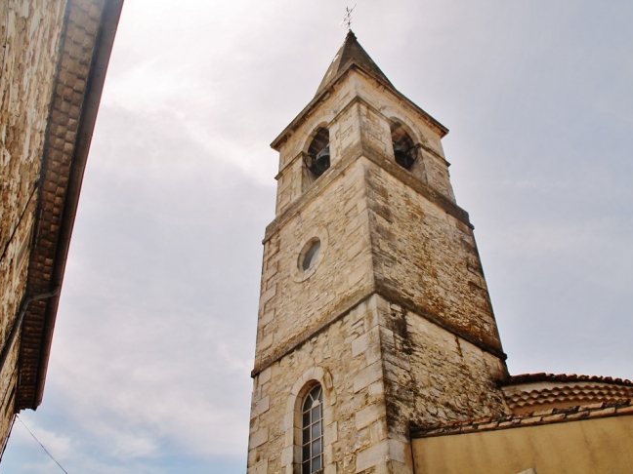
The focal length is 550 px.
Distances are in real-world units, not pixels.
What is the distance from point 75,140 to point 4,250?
5.04 ft

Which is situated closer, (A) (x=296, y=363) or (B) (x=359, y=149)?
(A) (x=296, y=363)

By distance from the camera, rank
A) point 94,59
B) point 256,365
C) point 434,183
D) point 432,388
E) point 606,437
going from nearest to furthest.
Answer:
1. point 606,437
2. point 94,59
3. point 432,388
4. point 256,365
5. point 434,183

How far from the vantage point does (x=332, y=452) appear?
6.11m

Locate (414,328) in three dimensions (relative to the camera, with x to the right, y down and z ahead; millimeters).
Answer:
(1250, 1160, 6945)

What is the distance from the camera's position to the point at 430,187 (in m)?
10.0

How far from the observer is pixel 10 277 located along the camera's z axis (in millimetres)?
5430

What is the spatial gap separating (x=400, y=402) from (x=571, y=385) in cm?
261

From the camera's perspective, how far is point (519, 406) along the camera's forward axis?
286 inches

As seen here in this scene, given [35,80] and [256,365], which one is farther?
[256,365]

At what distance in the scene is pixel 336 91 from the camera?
37.8 feet

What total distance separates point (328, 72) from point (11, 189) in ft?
34.8

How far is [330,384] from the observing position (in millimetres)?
6685

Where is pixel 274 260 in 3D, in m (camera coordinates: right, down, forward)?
(-0.73, 0.42, 9.73)

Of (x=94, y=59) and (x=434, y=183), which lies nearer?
(x=94, y=59)

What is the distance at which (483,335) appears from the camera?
8061 millimetres

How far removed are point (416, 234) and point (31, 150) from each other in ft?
18.2

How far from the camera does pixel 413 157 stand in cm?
1128

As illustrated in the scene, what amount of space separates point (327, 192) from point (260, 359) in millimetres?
3001

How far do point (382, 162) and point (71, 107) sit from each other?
16.9 ft

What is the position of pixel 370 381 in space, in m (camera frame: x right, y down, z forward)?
(0.61, 1.62, 6.13)

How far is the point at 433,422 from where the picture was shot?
6146 mm

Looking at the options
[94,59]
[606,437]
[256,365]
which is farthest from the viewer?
[256,365]
